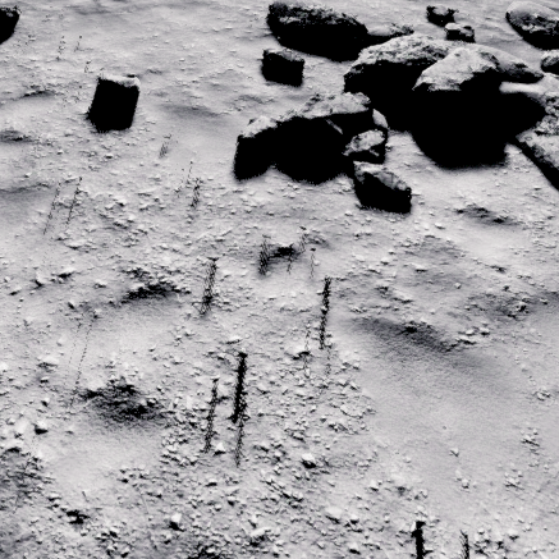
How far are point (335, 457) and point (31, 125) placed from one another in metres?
5.45

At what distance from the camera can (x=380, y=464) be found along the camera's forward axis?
313cm

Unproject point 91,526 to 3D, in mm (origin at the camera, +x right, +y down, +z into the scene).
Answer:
(-1241, 1610, 2642)

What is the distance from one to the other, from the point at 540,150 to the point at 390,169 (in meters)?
2.09

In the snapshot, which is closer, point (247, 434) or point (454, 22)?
point (247, 434)

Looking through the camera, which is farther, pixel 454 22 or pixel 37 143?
pixel 454 22

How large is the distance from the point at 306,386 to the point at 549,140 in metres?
4.87

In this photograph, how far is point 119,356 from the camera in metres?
3.36

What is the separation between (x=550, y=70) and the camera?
7197 mm

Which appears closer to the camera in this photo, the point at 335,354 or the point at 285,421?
the point at 285,421

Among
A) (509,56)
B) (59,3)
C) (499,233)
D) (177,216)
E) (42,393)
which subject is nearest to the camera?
(42,393)

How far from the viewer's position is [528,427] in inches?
136

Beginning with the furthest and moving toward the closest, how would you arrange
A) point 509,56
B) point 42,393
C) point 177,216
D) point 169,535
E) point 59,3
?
1. point 59,3
2. point 509,56
3. point 177,216
4. point 42,393
5. point 169,535

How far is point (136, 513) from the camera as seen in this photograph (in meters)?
2.72

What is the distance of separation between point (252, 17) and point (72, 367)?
742cm

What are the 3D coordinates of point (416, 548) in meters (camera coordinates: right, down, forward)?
(0.86, 1.73, 2.88)

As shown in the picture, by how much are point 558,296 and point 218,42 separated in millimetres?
6226

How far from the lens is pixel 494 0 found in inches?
362

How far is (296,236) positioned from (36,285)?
8.65ft

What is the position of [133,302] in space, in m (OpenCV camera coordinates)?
(-1.37, 0.21, 3.68)

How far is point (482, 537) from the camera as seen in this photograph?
9.79 ft

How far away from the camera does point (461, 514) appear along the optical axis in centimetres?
304

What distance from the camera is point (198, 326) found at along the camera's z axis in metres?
3.61
